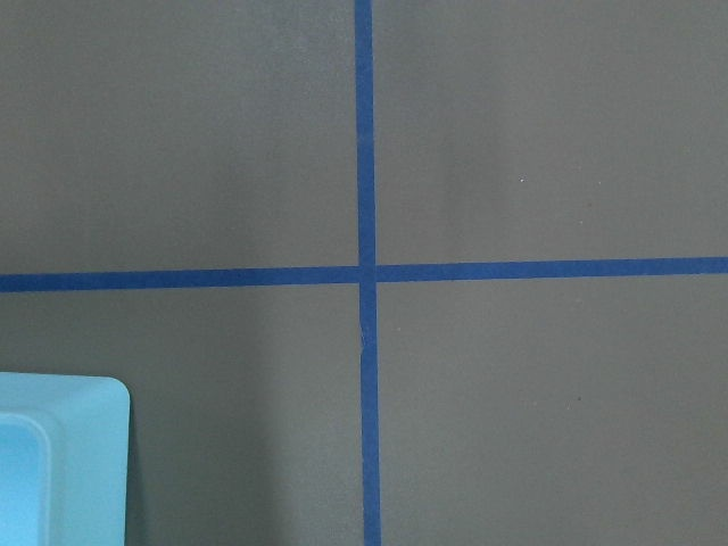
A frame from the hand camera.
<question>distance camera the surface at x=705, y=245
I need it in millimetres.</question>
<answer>Maybe 322 millimetres.</answer>
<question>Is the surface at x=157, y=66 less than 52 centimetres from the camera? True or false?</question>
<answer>True</answer>
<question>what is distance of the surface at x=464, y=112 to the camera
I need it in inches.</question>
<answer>The depth is 12.3 inches.</answer>
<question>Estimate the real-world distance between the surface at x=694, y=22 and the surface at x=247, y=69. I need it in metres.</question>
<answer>Looks like 0.273 metres.</answer>
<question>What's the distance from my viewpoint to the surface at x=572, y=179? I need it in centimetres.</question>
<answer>31.7 centimetres or so.</answer>
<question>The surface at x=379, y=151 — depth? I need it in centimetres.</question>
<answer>The depth is 31.1 centimetres.</answer>
